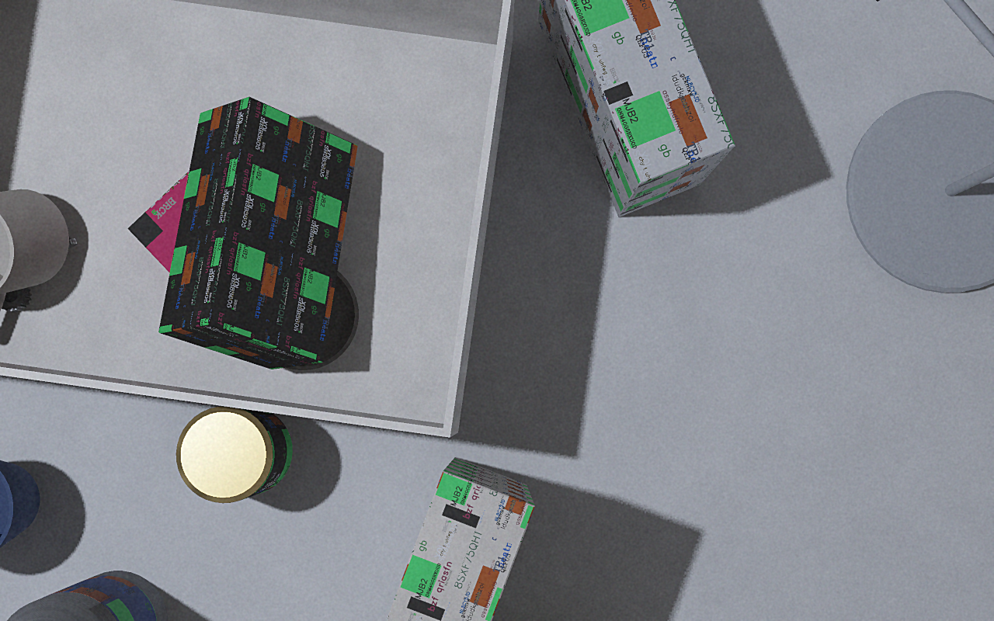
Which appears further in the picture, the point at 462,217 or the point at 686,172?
the point at 462,217

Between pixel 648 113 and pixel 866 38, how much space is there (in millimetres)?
284

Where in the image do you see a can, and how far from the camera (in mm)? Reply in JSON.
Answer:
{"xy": [233, 453], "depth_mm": 1165}

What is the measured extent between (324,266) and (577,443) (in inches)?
9.29

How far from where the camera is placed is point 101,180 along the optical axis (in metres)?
1.295

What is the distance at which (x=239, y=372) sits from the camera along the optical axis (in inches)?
50.66

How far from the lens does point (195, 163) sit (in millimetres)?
1210

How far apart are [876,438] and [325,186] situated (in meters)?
0.452

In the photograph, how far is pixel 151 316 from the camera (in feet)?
4.230

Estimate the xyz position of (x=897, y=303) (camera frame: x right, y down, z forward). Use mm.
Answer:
(302, -5, 1293)

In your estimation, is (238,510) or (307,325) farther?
(238,510)

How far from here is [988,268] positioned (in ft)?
4.200

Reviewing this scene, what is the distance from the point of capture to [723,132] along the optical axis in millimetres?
1102

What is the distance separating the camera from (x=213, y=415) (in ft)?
3.826

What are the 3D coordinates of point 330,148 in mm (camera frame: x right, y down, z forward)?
(-119, -116, 1229)

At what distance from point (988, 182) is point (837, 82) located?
13.5cm

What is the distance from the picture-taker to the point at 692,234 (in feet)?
4.251
